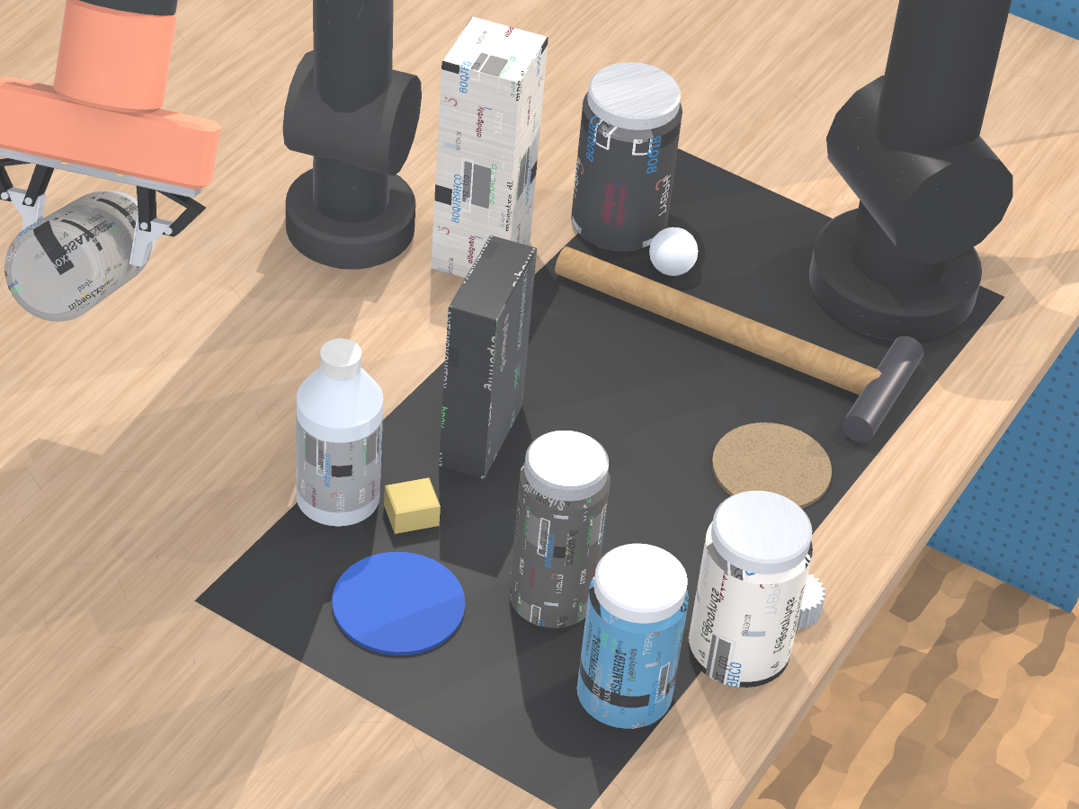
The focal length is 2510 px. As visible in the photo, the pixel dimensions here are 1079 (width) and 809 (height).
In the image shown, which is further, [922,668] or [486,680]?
[922,668]

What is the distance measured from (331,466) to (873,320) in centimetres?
49.9

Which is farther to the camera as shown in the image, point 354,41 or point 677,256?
point 677,256

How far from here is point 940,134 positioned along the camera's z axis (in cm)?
197.5

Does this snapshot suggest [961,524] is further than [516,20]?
Yes

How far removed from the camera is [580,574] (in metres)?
1.801

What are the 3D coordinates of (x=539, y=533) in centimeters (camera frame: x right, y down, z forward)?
(0.0, 9.1, 177.0)

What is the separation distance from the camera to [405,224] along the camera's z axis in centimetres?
210.8

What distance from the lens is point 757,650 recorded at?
1.779m

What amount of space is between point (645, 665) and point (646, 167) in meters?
0.518

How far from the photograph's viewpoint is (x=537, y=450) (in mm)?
1759

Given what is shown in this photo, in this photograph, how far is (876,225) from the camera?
2.059 metres

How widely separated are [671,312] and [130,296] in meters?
0.446

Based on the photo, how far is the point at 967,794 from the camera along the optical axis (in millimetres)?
2683

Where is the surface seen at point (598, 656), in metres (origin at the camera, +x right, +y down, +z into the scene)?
(0.041, 0.174, 1.734)

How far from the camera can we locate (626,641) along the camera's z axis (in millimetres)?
1708

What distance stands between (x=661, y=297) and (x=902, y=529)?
0.961 feet
